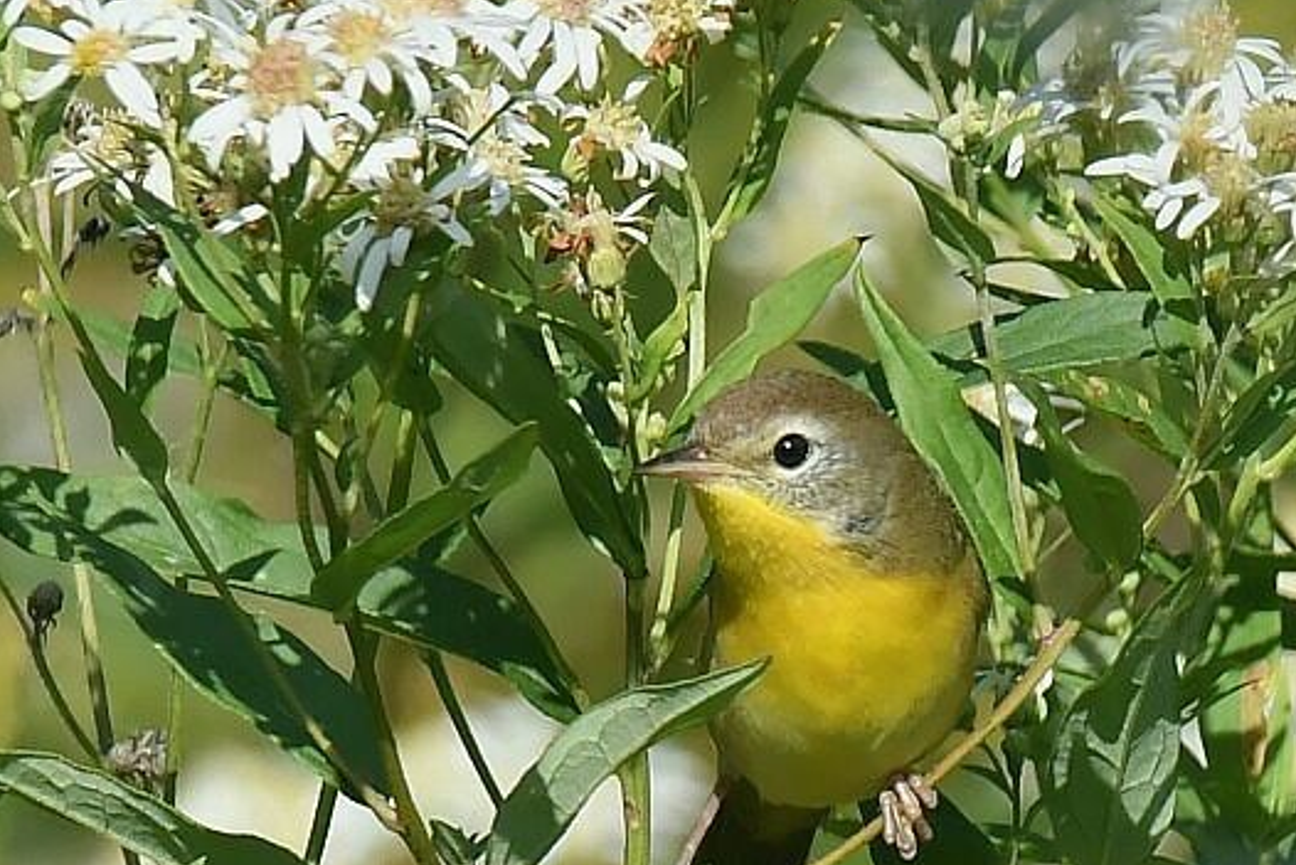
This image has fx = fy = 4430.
How far is the point at (1247, 208) to the small yellow bird @ (824, 619)?
A. 12.5 centimetres
B. 77.3 centimetres
C. 23.0 centimetres
D. 42.1 centimetres
=> A
How much distance separates the camera from the small yellow bird @ (824, 619)?
A. 129.9 centimetres
B. 62.3 centimetres
=> B
From where this photo was taken, how far away is the point at (358, 48)?
A. 18.5 centimetres
B. 11.4 centimetres
C. 30.0 centimetres
D. 48.8 centimetres
=> D
Compute the depth of the point at (1247, 208) in camera coordinates.
A. 108.4 centimetres
B. 51.2 centimetres
=> B
nearer the camera? the point at (1223, 747) or the point at (230, 102)
A. the point at (1223, 747)
B. the point at (230, 102)
=> B
